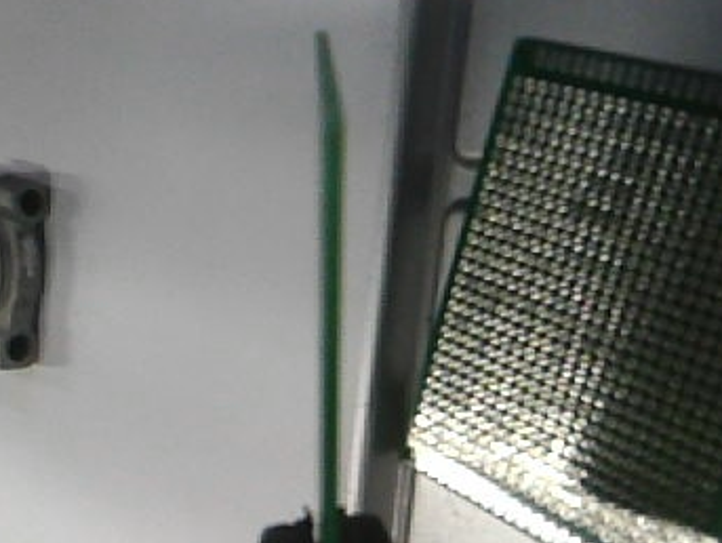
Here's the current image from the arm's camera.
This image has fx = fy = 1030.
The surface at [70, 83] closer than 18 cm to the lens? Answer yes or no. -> no
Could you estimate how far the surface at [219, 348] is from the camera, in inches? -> about 9.4 in
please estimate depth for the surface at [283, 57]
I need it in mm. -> about 225 mm
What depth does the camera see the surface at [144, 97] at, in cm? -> about 25.8 cm
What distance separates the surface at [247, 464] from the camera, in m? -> about 0.231 m
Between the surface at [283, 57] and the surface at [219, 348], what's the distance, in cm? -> about 6.7 cm
